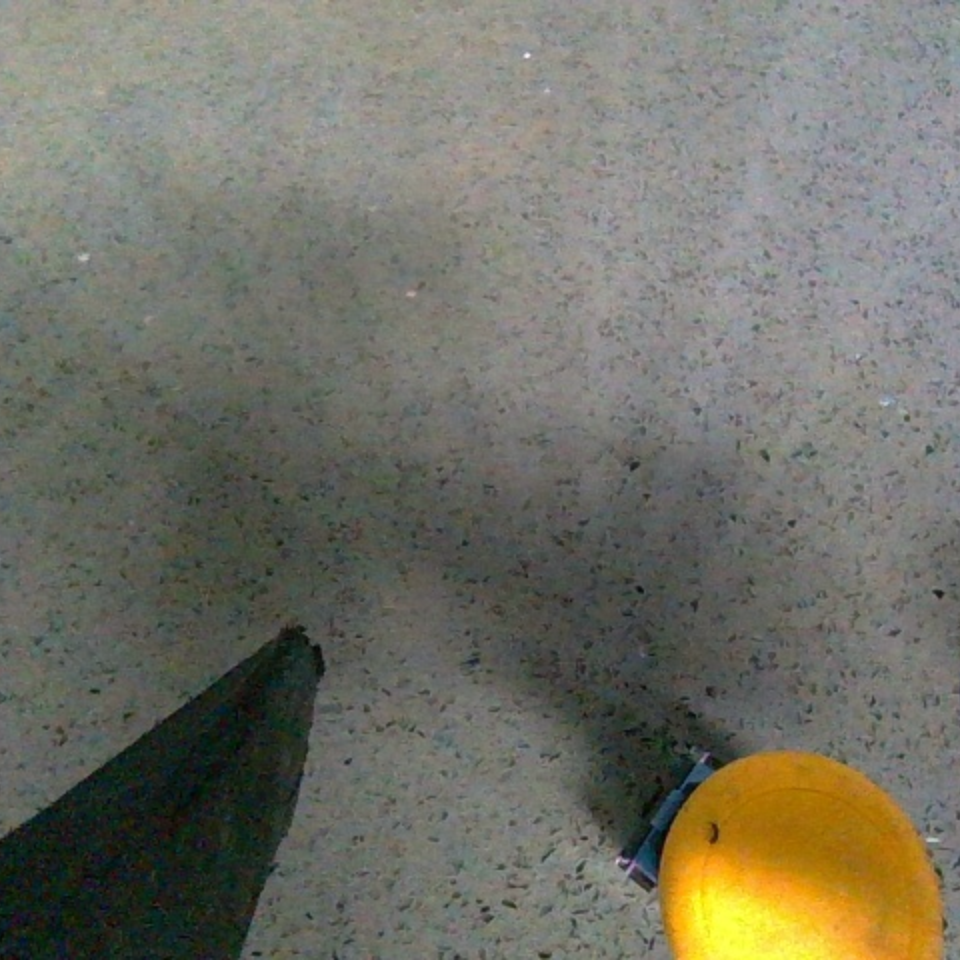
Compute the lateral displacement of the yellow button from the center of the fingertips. 24 millimetres to the right
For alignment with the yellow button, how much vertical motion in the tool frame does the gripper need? 27 millimetres down
